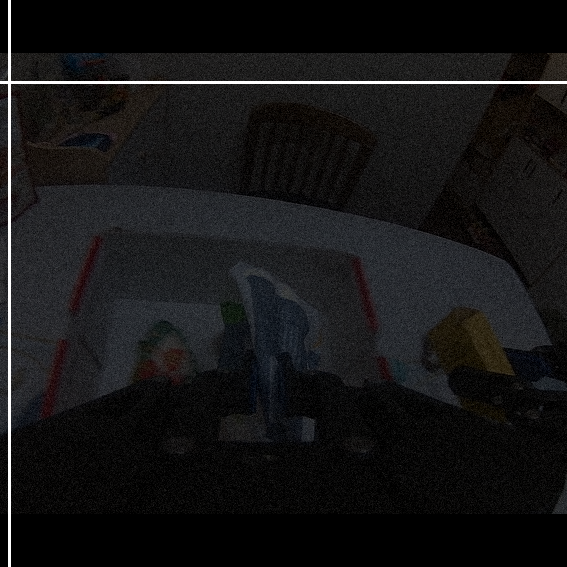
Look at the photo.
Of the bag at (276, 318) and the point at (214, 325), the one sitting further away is the point at (214, 325).
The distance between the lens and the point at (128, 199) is 0.452 m.
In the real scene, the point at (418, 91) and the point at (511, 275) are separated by 0.781 m, point to point.
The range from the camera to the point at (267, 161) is 1.018 m.
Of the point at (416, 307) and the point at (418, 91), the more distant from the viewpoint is the point at (418, 91).
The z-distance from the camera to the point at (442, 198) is 2.588 m.
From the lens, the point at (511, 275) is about 0.628 m away.
